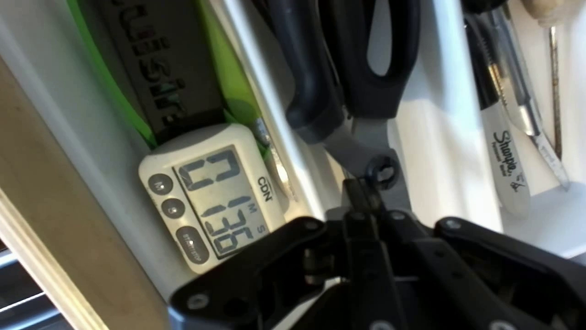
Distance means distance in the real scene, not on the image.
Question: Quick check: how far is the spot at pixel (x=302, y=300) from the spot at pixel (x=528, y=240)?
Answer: Roughly 18.1 centimeters

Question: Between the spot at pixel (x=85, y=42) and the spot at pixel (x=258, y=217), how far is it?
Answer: Roughly 12.7 centimeters

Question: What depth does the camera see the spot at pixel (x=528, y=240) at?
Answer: Roughly 21.9 centimeters

